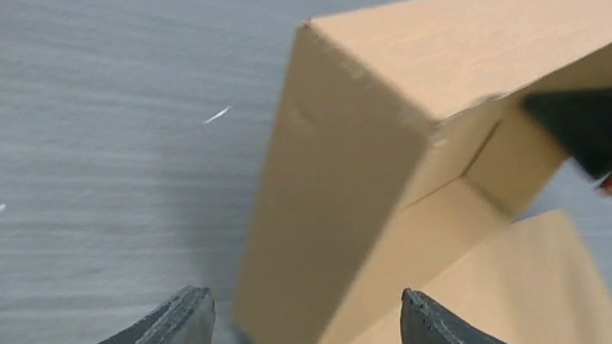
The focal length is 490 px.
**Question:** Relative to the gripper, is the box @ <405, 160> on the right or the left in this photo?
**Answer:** right

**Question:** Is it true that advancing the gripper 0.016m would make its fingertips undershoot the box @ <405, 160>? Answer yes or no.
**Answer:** yes

